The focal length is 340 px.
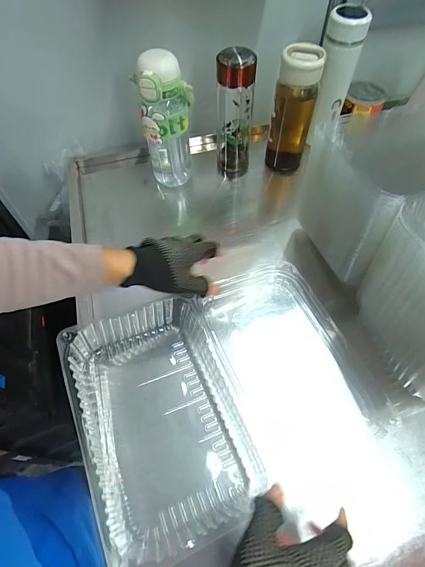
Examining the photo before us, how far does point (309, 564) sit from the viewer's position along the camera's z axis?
0.891 feet

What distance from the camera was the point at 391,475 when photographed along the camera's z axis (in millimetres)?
400

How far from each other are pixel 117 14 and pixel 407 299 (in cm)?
54.6

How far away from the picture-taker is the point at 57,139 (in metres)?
0.68

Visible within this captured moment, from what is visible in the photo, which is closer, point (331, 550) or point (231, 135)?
point (331, 550)

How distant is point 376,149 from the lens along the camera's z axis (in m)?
0.50

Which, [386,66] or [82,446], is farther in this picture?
[386,66]

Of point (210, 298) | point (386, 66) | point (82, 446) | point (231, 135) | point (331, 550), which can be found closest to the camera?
point (331, 550)

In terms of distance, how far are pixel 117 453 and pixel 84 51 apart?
0.64 m

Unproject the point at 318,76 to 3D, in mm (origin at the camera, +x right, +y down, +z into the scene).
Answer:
(164, -321, 519)

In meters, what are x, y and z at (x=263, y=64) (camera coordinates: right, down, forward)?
(0.106, -0.456, 0.699)

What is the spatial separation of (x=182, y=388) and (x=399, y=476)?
0.28 meters

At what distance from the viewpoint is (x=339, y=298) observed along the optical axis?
22.10 inches

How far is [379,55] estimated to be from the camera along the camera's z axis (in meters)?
0.68

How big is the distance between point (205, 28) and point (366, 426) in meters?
0.64

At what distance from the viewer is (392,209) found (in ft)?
1.21

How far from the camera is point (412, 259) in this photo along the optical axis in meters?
0.35

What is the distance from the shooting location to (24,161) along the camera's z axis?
70.7 cm

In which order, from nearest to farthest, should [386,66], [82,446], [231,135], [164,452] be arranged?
[82,446] < [164,452] < [231,135] < [386,66]

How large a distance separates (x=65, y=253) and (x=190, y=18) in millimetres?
418

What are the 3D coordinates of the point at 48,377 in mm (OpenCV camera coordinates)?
(-339, 194, 695)

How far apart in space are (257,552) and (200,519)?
0.12 metres

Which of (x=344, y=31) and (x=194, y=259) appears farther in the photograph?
(x=344, y=31)
